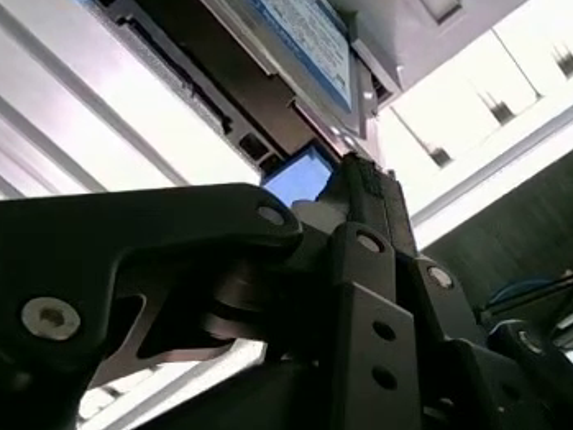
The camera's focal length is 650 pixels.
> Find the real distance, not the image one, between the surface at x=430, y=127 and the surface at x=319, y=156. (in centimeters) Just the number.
17.9
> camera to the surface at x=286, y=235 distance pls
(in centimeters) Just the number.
11.0
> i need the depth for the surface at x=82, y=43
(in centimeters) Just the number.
33.4
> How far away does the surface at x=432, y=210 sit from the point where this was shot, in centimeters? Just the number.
37.3
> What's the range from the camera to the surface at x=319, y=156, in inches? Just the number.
7.2
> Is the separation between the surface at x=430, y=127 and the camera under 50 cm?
yep
